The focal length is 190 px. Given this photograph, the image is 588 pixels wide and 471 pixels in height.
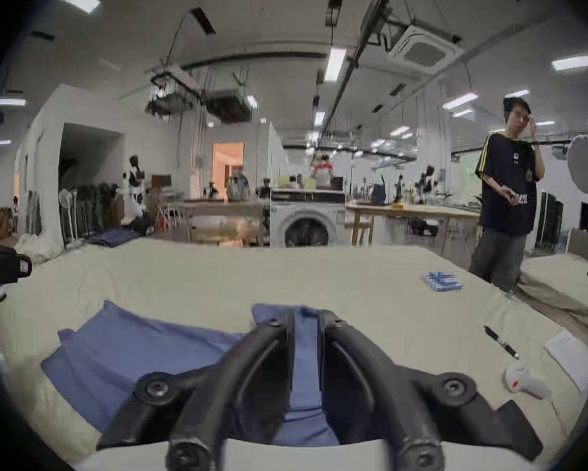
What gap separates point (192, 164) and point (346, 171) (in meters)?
6.179

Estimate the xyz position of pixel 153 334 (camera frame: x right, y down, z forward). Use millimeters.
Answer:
(-320, 225, 329)

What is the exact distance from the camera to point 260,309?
405 millimetres

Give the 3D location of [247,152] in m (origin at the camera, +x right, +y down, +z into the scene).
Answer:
(-1.610, -2.779, 6.087)

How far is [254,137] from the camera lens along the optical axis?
19.573 feet

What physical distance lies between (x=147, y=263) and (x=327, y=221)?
48.86 inches

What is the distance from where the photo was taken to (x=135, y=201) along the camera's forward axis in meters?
2.983

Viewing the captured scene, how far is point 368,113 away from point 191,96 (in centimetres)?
772.8

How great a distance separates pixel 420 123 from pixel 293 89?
529.9cm

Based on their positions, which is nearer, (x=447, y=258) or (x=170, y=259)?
(x=170, y=259)

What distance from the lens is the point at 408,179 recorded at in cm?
650.5

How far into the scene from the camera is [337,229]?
152.8cm

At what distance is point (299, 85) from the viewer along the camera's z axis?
20.938ft

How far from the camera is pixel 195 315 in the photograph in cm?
43.0

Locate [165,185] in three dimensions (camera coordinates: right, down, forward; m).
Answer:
(-3.841, -1.433, 4.854)

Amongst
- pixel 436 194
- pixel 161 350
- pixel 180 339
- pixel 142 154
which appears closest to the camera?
pixel 161 350

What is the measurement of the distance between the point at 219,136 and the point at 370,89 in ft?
20.945

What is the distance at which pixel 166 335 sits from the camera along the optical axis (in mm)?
336

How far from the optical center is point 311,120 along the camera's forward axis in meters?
7.949

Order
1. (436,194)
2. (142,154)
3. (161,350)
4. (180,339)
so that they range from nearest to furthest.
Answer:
(161,350) < (180,339) < (436,194) < (142,154)

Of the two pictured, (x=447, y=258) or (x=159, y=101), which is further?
(x=159, y=101)

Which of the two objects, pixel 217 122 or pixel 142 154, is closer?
pixel 142 154

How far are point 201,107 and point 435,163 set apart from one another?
8.260m
